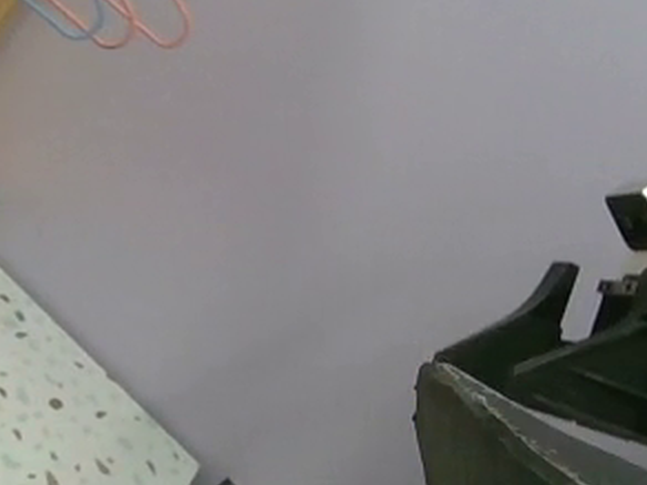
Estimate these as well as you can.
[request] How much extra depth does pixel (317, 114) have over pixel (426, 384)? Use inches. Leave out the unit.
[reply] 28.4
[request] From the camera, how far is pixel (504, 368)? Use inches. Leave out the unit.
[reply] 22.5
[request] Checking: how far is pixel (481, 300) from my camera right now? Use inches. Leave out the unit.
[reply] 34.8
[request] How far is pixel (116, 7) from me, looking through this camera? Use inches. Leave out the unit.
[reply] 33.4
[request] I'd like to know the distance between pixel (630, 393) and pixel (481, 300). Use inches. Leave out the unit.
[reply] 15.8
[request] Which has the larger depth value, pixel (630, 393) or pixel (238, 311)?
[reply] pixel (238, 311)
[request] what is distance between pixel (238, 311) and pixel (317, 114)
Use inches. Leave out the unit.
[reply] 9.0
